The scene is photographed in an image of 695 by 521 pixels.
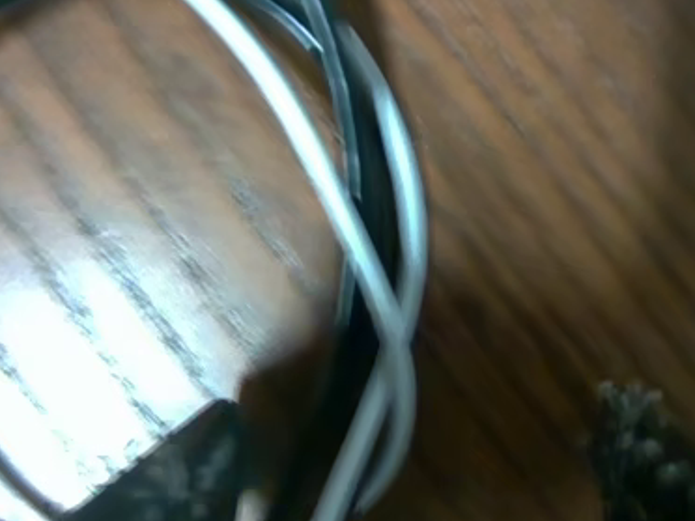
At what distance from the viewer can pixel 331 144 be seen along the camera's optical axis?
3.73 inches

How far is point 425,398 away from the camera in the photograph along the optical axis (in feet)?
0.32

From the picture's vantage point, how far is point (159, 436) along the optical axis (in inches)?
4.01

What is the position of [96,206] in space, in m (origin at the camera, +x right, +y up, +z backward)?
(-0.039, 0.009, -0.098)

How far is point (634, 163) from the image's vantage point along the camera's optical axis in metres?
0.09

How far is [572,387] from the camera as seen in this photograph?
3.79 inches

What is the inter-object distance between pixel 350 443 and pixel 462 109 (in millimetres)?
55

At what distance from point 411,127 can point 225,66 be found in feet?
0.10

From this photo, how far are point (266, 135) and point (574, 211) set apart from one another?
0.164 feet

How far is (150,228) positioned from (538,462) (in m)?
0.07

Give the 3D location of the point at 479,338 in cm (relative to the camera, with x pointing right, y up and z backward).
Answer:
(2.1, -1.3, -9.7)

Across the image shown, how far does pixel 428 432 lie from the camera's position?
0.324ft

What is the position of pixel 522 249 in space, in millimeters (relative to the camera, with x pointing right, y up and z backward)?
(28, 2, -95)

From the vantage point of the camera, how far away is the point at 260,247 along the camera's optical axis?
0.10m

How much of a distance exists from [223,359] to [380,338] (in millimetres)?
26

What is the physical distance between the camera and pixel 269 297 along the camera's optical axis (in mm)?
98

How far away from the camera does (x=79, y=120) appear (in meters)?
0.10

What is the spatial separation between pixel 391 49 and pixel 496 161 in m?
0.02
